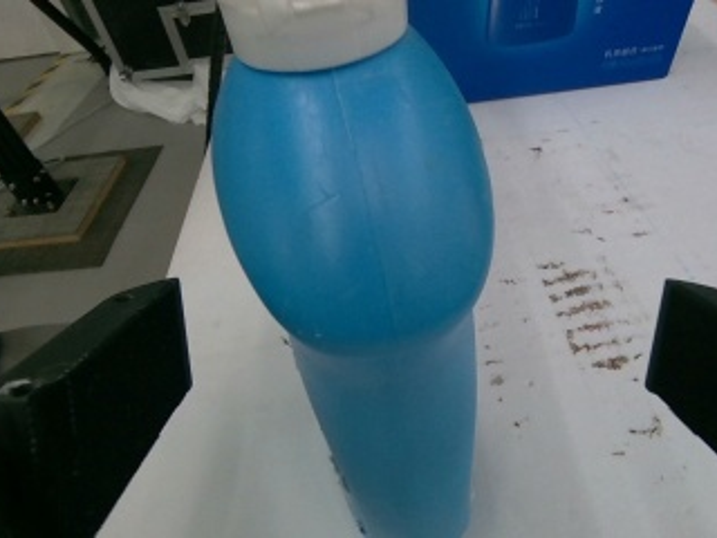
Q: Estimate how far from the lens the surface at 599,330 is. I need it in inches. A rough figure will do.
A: That's 9 inches.
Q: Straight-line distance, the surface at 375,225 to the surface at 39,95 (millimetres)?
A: 2737 millimetres or so.
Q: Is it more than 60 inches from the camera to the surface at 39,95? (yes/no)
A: Yes
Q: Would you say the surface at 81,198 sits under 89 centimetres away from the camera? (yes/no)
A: No
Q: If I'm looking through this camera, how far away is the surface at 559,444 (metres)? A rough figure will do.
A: 0.20 metres, roughly.
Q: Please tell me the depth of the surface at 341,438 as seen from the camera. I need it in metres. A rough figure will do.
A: The surface at 341,438 sits about 0.11 metres away.
